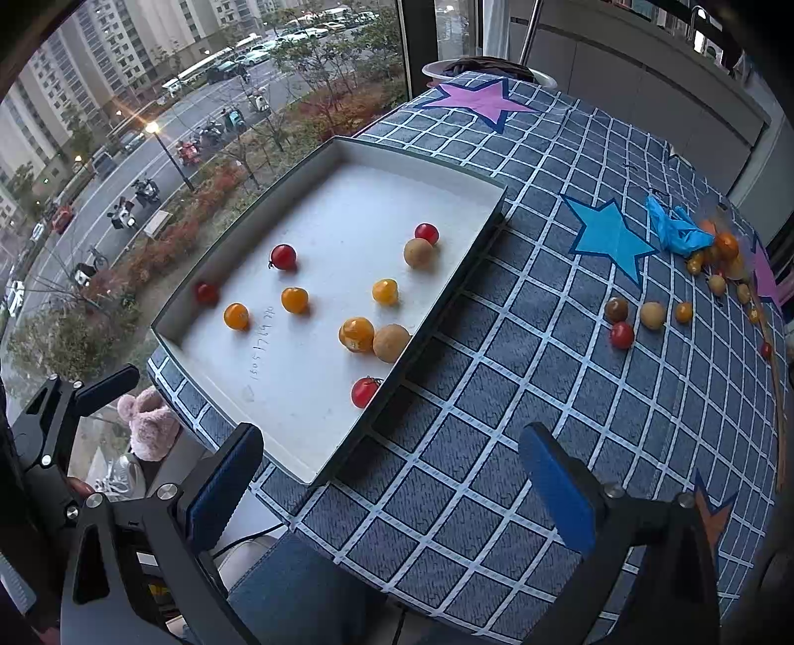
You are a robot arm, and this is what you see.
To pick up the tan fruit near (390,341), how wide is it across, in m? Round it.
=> 0.02
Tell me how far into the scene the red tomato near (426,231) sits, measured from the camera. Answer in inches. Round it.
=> 10
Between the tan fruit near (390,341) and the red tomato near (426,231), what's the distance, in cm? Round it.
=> 10
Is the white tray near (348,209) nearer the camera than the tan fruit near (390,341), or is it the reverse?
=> tan fruit
